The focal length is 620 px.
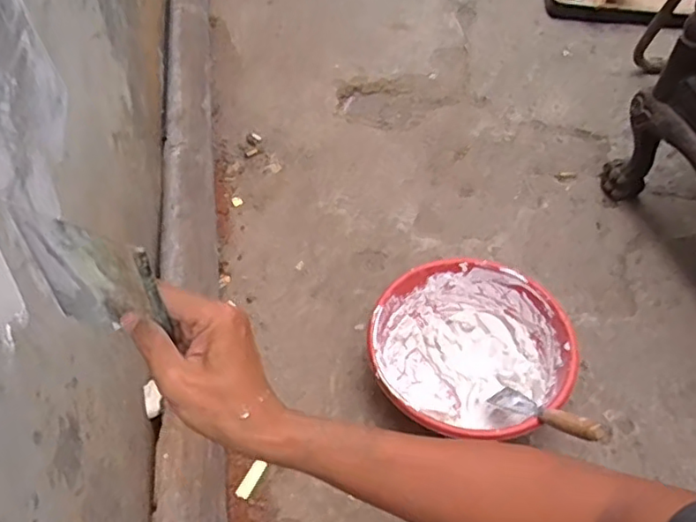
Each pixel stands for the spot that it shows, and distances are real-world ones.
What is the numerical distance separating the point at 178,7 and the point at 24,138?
99.5 cm

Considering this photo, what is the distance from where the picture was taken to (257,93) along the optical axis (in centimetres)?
126.3

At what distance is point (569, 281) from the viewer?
0.963m

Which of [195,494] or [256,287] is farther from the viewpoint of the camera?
[256,287]

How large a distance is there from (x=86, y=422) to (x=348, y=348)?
41.2 centimetres

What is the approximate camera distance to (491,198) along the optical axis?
3.561 ft

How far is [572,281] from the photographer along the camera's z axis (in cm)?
96.3

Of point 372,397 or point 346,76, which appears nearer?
point 372,397

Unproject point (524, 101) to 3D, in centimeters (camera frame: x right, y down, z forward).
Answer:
(35.2, -31.7, 123.0)

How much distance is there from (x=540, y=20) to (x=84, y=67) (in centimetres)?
107.9

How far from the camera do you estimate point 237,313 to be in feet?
1.253

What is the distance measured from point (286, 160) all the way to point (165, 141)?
21.6 cm

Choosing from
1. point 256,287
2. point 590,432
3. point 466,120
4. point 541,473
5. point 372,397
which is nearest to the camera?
point 541,473

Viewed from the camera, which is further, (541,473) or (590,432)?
(590,432)

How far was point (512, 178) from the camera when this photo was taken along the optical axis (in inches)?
43.78

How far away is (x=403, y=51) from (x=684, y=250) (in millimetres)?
721

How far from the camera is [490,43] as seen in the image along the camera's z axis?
4.442 feet

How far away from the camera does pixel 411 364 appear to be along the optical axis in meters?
0.865

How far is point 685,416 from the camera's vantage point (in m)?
0.812

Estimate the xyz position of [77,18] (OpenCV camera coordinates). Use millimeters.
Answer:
(-287, -257, 665)

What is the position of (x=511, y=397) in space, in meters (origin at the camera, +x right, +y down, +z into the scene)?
(0.203, 0.169, 0.768)

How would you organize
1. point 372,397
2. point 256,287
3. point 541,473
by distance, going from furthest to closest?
point 256,287
point 372,397
point 541,473

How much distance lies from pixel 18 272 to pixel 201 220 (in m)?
0.508
